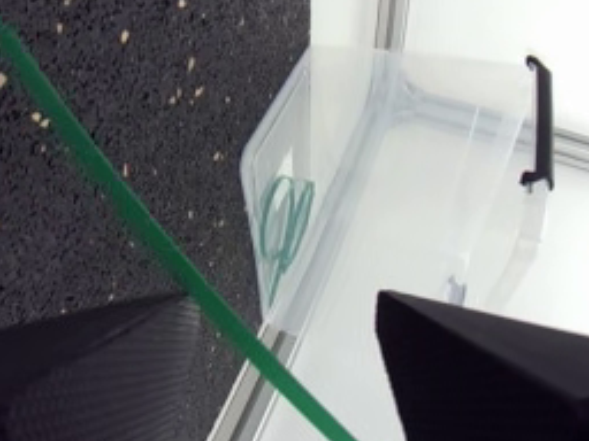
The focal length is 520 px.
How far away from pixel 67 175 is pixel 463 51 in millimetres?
728

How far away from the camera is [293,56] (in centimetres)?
35.7

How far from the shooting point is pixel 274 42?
0.317 meters

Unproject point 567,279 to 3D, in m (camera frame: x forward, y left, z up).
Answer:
(0.669, -0.385, -0.091)

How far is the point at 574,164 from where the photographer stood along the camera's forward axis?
79.4 cm

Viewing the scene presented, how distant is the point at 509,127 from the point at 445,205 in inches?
2.54

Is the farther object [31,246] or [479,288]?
[479,288]

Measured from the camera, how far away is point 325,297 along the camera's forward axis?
1.349ft

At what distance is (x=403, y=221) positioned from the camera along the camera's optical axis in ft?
1.017

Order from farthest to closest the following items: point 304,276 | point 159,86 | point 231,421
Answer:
point 231,421, point 304,276, point 159,86

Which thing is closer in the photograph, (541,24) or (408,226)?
(408,226)

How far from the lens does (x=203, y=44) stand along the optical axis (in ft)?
0.754

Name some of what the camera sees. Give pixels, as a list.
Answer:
- bin [383, 155]
- tie [109, 171]

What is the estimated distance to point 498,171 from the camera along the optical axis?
0.283 meters

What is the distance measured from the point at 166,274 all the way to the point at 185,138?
0.073 meters

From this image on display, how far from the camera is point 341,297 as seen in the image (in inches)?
15.65

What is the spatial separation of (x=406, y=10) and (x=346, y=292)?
50.0 centimetres

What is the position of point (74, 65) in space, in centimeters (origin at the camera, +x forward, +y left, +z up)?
(15.2, 7.1, 4.8)
